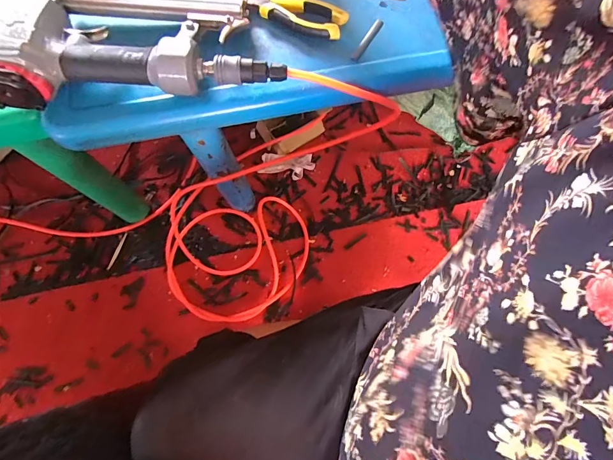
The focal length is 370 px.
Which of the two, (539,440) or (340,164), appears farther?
(340,164)

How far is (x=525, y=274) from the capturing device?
0.179 metres

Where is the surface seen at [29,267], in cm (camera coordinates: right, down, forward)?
(-60.9, 7.7, 86.7)

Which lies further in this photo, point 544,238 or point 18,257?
point 18,257

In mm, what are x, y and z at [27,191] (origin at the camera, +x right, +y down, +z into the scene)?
(-657, -98, 913)

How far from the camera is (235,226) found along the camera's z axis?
2.903 feet

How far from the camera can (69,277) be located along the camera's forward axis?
0.843m

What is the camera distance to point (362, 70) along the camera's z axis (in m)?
0.401

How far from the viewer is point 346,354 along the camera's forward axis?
36.9cm

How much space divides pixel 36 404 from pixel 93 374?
0.337 ft

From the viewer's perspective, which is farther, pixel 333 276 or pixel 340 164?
pixel 340 164

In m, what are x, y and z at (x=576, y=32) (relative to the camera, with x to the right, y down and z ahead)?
(0.151, -0.110, 0.189)

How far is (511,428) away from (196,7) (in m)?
0.462

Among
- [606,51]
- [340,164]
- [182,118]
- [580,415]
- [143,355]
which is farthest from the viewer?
[340,164]

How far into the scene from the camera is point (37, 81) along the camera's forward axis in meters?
0.349

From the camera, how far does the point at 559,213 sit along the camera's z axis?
0.175m

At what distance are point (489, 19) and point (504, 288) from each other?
0.194m

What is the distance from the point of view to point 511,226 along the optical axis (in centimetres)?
20.6

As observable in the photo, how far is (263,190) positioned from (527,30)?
745 millimetres

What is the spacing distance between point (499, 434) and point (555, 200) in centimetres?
11.8

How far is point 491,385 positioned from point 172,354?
0.729m

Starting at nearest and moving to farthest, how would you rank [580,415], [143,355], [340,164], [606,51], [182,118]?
[580,415] → [606,51] → [182,118] → [143,355] → [340,164]

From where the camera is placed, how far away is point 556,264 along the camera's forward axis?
0.164m
